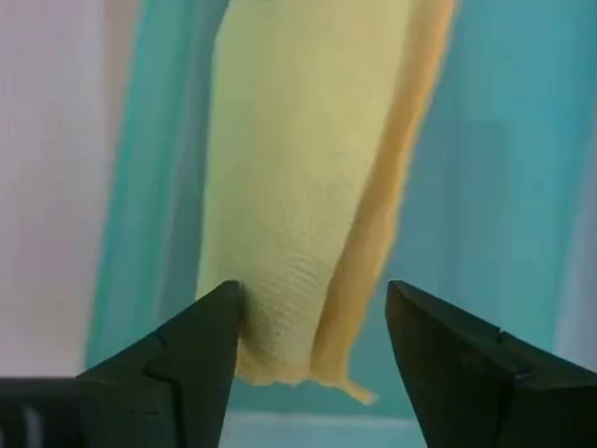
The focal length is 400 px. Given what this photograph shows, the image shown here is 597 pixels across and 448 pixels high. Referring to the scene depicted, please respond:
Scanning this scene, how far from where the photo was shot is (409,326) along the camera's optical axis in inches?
3.56

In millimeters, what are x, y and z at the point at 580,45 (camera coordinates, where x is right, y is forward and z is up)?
(119, 177, 76)

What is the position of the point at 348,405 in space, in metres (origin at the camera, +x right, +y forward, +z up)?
(0.019, 0.155, -0.070)

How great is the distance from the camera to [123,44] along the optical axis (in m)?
0.13

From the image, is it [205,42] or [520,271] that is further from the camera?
[520,271]

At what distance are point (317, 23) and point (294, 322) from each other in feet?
0.26

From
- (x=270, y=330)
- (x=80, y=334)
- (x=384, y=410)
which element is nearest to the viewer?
(x=270, y=330)

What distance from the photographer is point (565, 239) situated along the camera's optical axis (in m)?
0.18

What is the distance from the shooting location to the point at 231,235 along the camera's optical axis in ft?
0.37

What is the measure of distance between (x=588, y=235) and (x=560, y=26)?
9.0 centimetres

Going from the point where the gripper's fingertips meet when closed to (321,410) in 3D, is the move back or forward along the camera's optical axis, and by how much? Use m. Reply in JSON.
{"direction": "forward", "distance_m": 0.043}

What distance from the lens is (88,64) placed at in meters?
0.13

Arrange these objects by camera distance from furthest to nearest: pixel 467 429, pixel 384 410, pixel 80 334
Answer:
pixel 384 410
pixel 80 334
pixel 467 429

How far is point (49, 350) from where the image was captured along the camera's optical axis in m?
0.13

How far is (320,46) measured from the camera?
107mm

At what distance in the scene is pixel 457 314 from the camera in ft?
0.28

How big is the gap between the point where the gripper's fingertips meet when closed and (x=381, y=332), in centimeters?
6.0

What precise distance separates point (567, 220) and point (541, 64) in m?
0.07

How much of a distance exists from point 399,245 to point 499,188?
5.1 cm

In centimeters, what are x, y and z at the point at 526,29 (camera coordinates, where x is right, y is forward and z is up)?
(9.4, 17.0, 8.0)

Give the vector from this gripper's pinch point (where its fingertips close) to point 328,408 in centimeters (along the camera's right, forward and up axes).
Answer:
(0.7, 4.4, -5.1)

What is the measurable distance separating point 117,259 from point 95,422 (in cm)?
10.5

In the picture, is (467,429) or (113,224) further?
(113,224)

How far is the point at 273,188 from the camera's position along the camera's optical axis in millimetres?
108

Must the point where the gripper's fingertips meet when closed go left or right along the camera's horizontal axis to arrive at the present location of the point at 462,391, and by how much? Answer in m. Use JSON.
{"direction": "right", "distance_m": 0.024}

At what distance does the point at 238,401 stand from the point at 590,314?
0.16 meters

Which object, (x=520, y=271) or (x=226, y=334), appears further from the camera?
(x=520, y=271)
